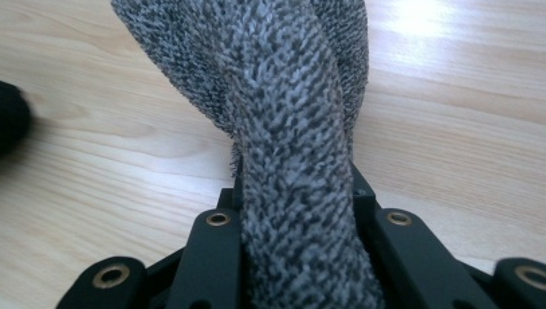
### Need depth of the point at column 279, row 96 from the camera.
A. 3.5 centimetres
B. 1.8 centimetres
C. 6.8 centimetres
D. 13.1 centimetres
C

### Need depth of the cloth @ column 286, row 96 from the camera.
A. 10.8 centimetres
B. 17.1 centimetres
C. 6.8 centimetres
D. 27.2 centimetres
C

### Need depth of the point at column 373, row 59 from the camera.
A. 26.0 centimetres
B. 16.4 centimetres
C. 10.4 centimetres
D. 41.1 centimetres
B

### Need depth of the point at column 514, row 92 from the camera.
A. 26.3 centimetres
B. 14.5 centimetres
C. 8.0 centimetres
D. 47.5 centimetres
B

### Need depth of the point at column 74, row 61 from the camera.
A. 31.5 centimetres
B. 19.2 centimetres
B

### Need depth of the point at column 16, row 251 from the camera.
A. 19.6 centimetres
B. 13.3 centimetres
B

